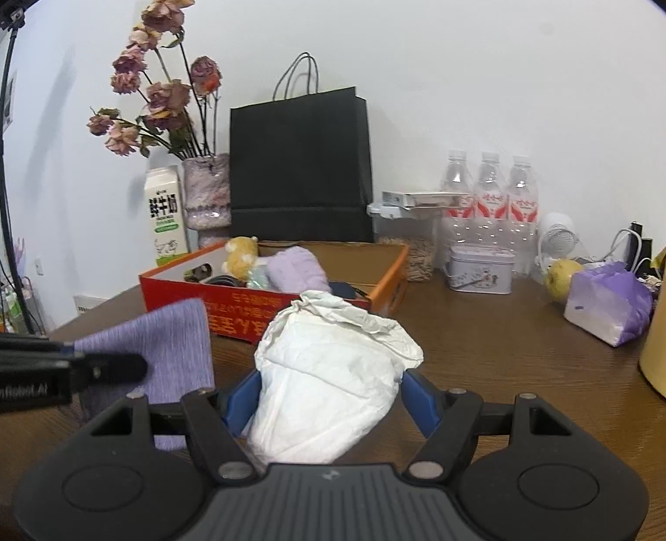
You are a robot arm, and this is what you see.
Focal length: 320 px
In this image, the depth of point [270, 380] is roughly 12.2 cm.
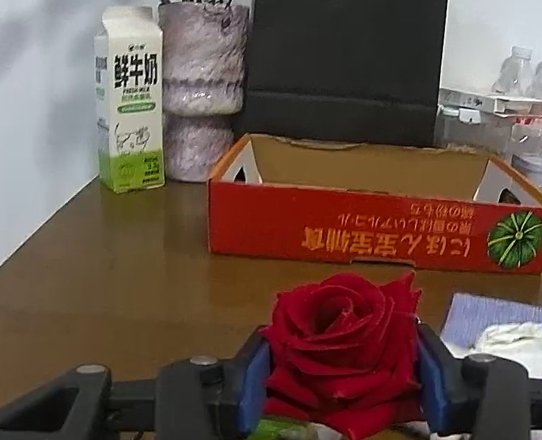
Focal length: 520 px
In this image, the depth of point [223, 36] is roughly 62.1 cm.
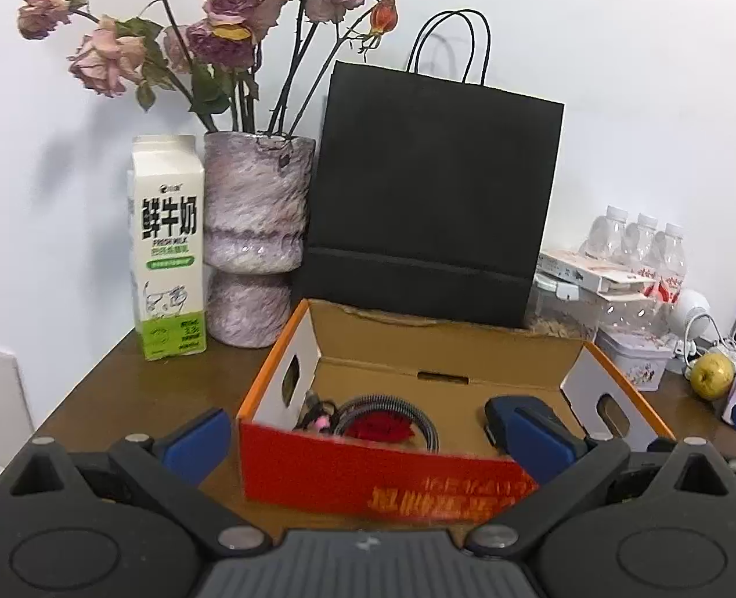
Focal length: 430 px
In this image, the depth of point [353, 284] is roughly 45.8 cm.
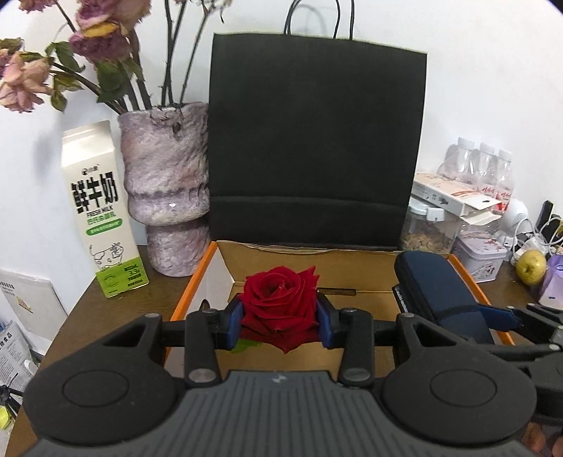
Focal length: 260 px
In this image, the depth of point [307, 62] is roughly 23.8 cm.
